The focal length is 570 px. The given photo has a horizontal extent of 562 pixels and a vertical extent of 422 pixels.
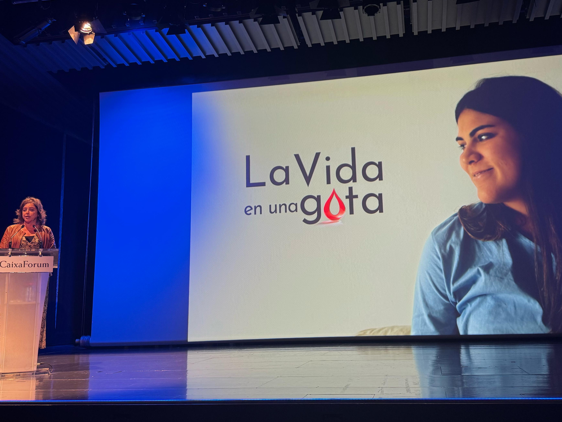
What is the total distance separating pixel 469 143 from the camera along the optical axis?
540 centimetres

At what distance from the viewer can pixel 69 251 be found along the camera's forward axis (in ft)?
27.2

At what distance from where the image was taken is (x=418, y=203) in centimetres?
542

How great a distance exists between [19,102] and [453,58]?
5.26m

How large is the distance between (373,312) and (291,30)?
115 inches

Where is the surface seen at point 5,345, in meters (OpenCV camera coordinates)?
(-1.60, 0.78, 3.46)

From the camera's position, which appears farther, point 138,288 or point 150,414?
point 138,288

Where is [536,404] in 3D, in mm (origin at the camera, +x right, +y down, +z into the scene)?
(771, 582, 1702)

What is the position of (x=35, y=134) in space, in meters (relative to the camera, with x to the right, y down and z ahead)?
(-3.24, -1.02, 7.72)

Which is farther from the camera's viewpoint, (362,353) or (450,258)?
(450,258)

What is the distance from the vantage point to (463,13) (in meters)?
5.39

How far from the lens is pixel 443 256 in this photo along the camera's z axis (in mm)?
5290

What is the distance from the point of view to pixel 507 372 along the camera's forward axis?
2.64 meters

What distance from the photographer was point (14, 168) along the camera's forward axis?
24.0 ft

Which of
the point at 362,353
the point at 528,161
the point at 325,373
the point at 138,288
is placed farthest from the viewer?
the point at 138,288

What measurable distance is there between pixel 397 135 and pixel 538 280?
1885 mm

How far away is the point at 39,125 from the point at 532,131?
619 cm

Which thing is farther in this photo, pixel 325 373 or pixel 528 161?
pixel 528 161

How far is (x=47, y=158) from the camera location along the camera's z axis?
793cm

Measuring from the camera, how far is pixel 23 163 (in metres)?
7.44

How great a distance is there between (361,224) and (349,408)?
3786 millimetres

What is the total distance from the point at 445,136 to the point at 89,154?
5.54 meters

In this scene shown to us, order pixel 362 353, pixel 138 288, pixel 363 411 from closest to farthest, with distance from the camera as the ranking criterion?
pixel 363 411 → pixel 362 353 → pixel 138 288
